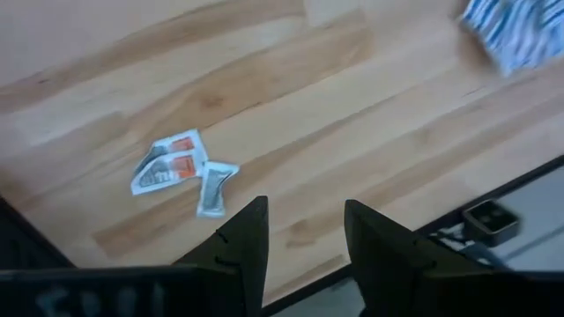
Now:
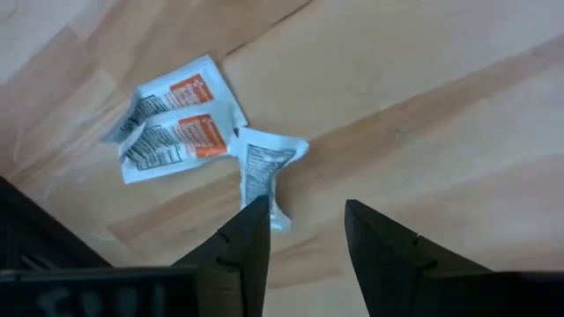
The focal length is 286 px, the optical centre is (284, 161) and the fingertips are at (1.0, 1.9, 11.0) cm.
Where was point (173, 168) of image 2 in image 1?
[166, 184]
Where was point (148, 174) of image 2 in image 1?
[148, 189]
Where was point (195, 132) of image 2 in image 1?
[181, 164]
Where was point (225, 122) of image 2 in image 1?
[198, 159]
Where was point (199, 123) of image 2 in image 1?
[184, 159]
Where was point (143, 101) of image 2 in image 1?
[155, 148]
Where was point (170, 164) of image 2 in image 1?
[162, 182]
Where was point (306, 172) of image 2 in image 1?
[237, 181]
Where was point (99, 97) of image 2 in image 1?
[122, 146]
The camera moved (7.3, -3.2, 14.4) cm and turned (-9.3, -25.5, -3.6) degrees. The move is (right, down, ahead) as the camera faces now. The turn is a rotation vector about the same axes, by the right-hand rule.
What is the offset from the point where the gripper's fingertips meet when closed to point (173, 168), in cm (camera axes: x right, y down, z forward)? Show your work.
In image 1: (166, 184)
Lens distortion: small
Corrected for the turn = (166, 184) rotated by (9.3, 25.5, 3.6) degrees = (300, 134)
Disparity in x = 300 − 173 = 127 px
Pixels from centre = 300 − 284 = 16 px
Depth = (focal length × move right − pixels from centre × move ahead) ÷ disparity = (286 × 7.3 − 16 × 14.4) ÷ 127 = (2087.8 − 230.4) ÷ 127 = 1857.4 ÷ 127 = 14.6 cm
Right of the camera = (x − centre x) × depth ÷ focal length = (173 − 284) × 14.6 ÷ 286 = -5.7 cm
Down from the camera = (y − centre y) × depth ÷ focal length = (168 − 161) × 14.6 ÷ 286 = 0.4 cm
Offset = (right, down, depth) − fingertips = (-5.7, 0.4, 14.6) − (1.0, 1.9, 11.0) = (-6.7, -1.5, 3.6) cm
Would the fingertips close on that exact spot? no
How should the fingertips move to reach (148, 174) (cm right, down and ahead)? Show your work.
In image 1: (148, 189)
Lens distortion: small
Corrected for the turn = (148, 189) rotated by (9.3, 25.5, 3.6) degrees = (285, 137)
Disparity in x = 285 − 148 = 137 px
Pixels from centre = 285 − 284 = 1 px
Depth = (focal length × move right − pixels from centre × move ahead) ÷ disparity = (286 × 7.3 − 1 × 14.4) ÷ 137 = (2087.8 − 14.4) ÷ 137 = 2073.4 ÷ 137 = 15.1 cm
Right of the camera = (x − centre x) × depth ÷ focal length = (148 − 284) × 15.1 ÷ 286 = -7.2 cm
Down from the camera = (y − centre y) × depth ÷ focal length = (174 − 161) × 15.1 ÷ 286 = 0.7 cm
Offset = (right, down, depth) − fingertips = (-7.2, 0.7, 15.1) − (1.0, 1.9, 11.0) = (-8.2, -1.2, 4.1) cm
Would the fingertips close on that exact spot? no
